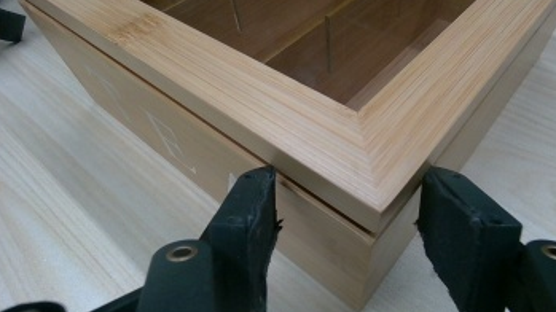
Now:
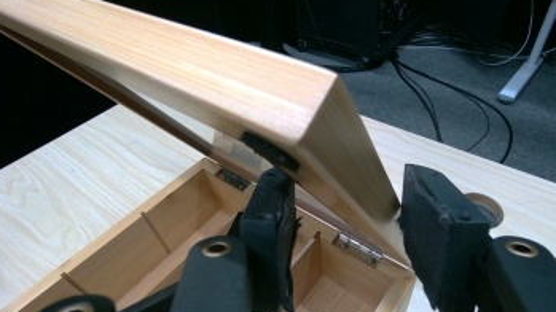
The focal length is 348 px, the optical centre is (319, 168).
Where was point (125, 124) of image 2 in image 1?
out of view
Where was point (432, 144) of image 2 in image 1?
out of view
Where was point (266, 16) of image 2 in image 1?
out of view
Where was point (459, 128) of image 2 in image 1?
hidden
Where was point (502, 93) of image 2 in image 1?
out of view
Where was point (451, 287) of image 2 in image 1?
on the gripper
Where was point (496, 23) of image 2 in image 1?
out of view
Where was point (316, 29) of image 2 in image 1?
out of view
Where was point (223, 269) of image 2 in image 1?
on the gripper
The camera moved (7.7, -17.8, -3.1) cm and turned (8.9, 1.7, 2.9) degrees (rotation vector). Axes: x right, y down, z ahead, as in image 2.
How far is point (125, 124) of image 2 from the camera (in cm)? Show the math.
Match in image 1: out of view, so can't triangulate
Depth ≈ 51.8 cm
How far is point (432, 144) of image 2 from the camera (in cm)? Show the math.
Match in image 1: out of view, so can't triangulate
Depth ≈ 45.7 cm
